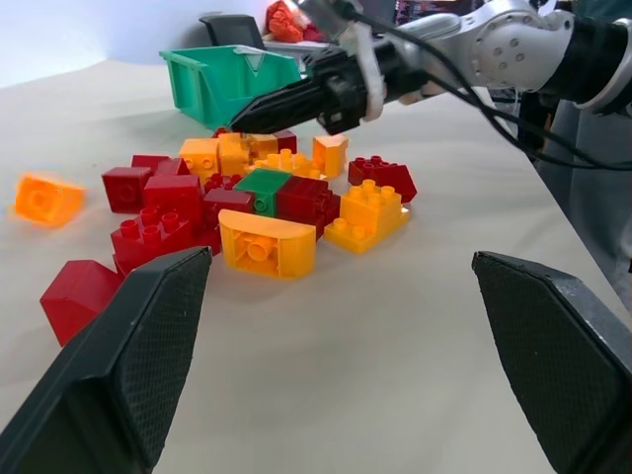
In camera coordinates, the surface at (590, 46) has a depth of 28.2 centimetres.
Comparing the surface at (170, 318) with the surface at (254, 174), the nearer to the camera is the surface at (170, 318).
The depth at the surface at (131, 341) is 6.0 centimetres.
The distance from the surface at (170, 318) to the surface at (599, 85) is 35.4 centimetres.
From the lens, the surface at (538, 313) is about 7.4 centimetres away.
